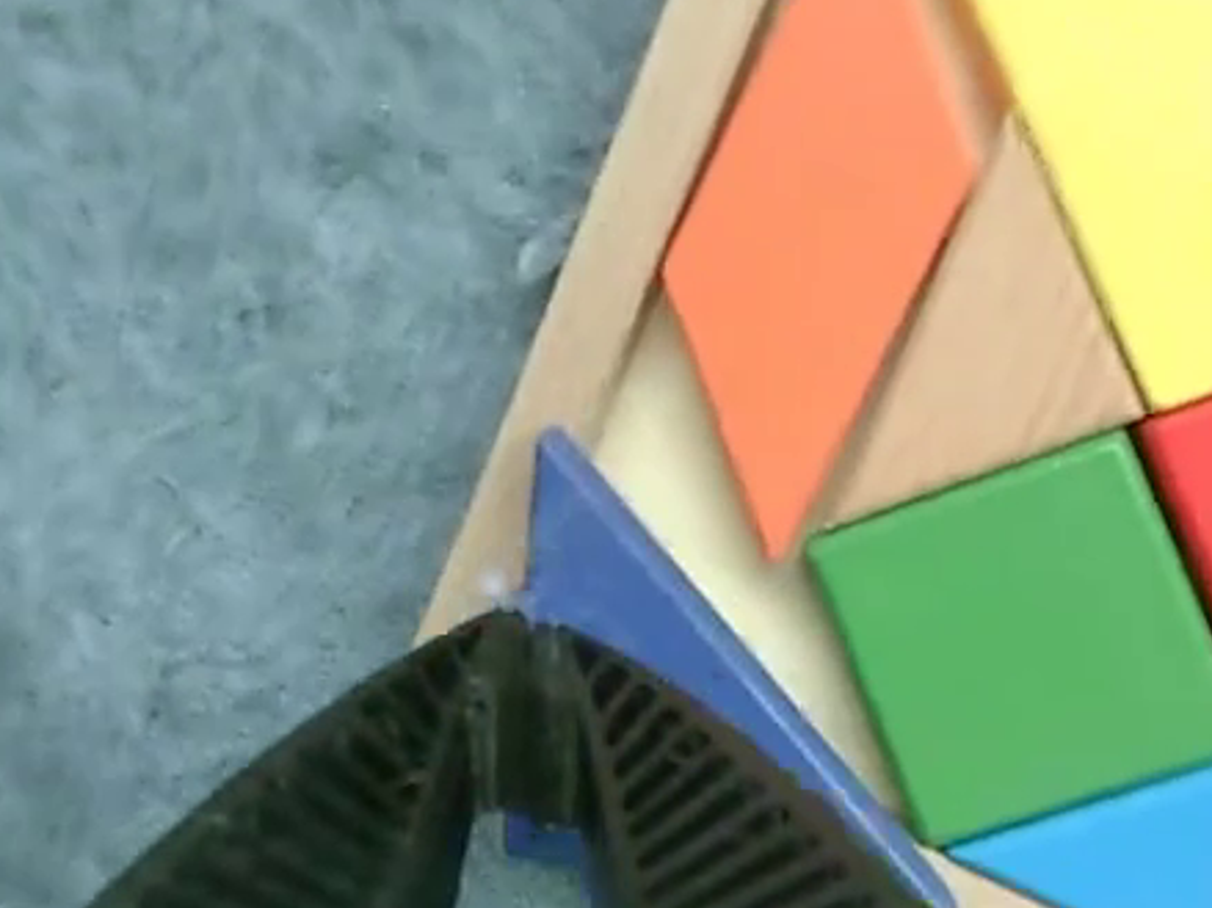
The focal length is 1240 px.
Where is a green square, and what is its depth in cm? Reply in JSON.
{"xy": [1028, 630], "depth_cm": 12.7}
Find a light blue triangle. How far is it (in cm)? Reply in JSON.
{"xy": [1188, 870], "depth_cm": 12.5}
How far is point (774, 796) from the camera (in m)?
0.096
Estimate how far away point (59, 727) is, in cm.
16.2
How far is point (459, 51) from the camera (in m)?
0.148
